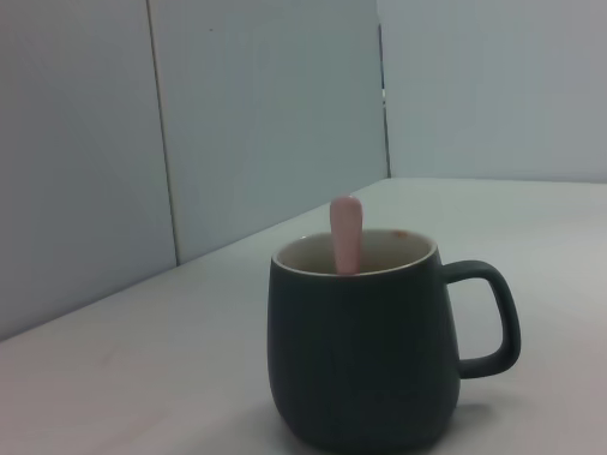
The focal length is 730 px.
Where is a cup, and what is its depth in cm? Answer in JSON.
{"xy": [367, 355], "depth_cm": 31.8}
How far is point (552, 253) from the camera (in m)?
0.590
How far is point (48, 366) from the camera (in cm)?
46.7
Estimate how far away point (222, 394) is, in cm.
40.6
